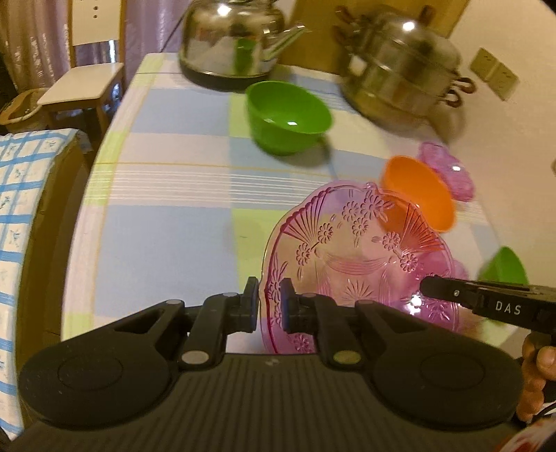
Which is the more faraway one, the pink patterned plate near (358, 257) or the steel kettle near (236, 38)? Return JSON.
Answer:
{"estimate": "steel kettle"}
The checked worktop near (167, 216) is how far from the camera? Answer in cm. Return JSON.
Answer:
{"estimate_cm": 31.7}
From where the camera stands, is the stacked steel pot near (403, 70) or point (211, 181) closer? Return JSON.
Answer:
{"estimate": "point (211, 181)"}
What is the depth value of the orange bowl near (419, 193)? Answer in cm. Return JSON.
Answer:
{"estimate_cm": 41.2}
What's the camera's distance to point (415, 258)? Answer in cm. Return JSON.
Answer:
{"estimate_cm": 20.7}
